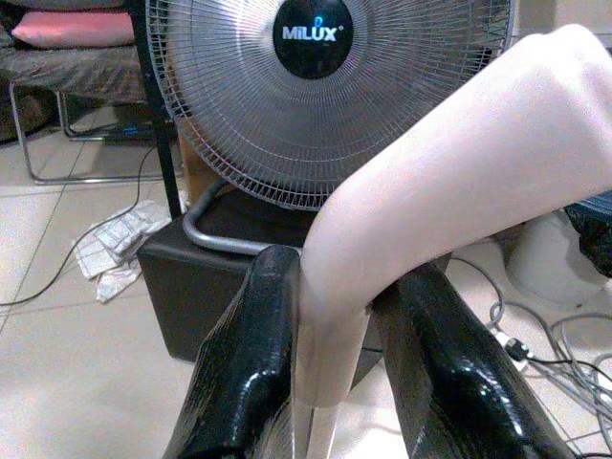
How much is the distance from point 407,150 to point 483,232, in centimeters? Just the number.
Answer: 1.9
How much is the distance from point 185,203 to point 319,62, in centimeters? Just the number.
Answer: 71.2
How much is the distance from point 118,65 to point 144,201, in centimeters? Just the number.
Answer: 42.3
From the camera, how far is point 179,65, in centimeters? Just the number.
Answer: 54.2
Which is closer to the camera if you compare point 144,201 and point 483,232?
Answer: point 483,232
